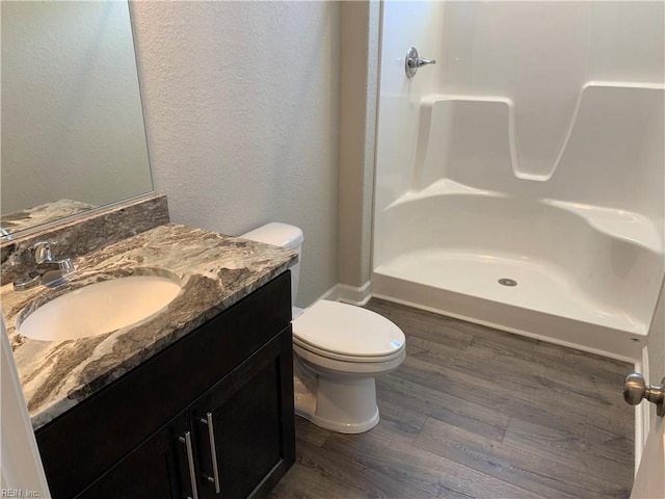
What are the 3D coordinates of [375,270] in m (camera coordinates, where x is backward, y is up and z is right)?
(-2.79, -0.12, 0.24)

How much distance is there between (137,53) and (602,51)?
259 centimetres

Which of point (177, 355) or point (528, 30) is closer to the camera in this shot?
point (177, 355)

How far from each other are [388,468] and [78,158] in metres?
1.37

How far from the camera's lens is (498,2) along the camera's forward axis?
300 cm

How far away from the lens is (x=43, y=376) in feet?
2.71

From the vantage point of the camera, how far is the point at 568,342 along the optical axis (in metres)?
2.38

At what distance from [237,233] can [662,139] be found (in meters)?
2.27

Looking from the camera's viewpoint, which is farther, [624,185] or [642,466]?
[624,185]

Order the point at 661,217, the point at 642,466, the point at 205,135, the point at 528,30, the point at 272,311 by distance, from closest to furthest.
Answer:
the point at 642,466, the point at 272,311, the point at 205,135, the point at 661,217, the point at 528,30

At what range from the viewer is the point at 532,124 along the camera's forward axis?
3.10 metres

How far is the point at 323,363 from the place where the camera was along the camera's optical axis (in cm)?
169

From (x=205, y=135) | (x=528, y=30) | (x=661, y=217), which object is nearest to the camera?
(x=205, y=135)

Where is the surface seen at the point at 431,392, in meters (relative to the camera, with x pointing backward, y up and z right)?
(-2.08, -0.60, 0.41)

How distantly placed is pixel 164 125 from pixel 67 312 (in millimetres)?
628

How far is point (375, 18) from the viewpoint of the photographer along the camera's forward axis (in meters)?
2.25

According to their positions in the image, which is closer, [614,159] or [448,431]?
[448,431]

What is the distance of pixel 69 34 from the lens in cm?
124

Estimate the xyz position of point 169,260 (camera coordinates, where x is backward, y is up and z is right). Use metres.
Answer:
(-1.29, -0.03, -0.42)

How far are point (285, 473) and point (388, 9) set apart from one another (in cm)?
205

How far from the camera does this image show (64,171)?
51.2 inches

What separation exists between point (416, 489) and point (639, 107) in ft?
7.85

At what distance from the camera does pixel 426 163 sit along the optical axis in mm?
3209
